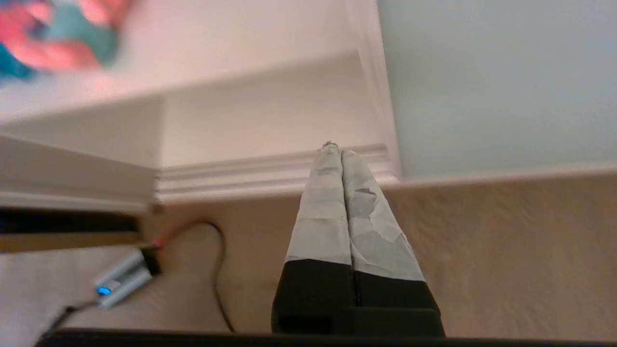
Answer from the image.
Q1. Give me the range from the camera to the door track seen at (250, 169). Use cm.
A1. about 91.8 centimeters

Q2. Judging by depth only, is the surface at (153, 33) nearer to the viewer than the surface at (306, 21)?
A2. no

Q3. Give me the range from the camera to the surface at (582, 324). Use cm.
A3. about 69.7 centimeters

Q4. Farther one, the surface at (94, 35) or the surface at (457, 271)?
A4. the surface at (457, 271)

